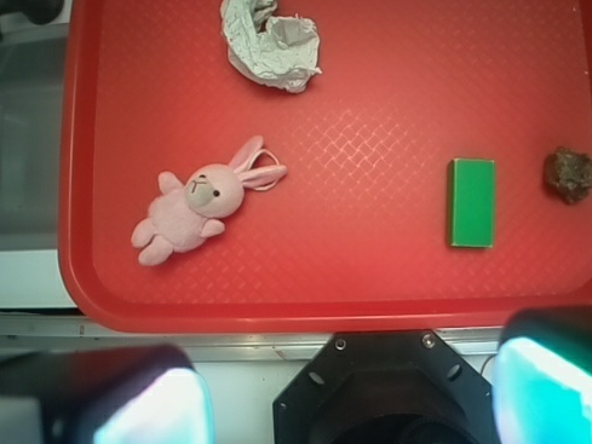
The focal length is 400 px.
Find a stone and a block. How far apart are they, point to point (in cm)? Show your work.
Stone: pixel (570, 176), depth ≈ 27.8 cm
Block: pixel (472, 201), depth ≈ 28.0 cm
Difference in the image plane ≈ 7.2 cm
Depth difference = 28.0 - 27.8 = 0.2 cm
Straight-line distance = sqrt(difference in the image plane^2 + depth difference^2) = sqrt(7.2^2 + 0.2^2) = 7.2 cm
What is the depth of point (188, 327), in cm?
27.1
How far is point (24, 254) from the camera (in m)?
0.28
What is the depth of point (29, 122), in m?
0.29
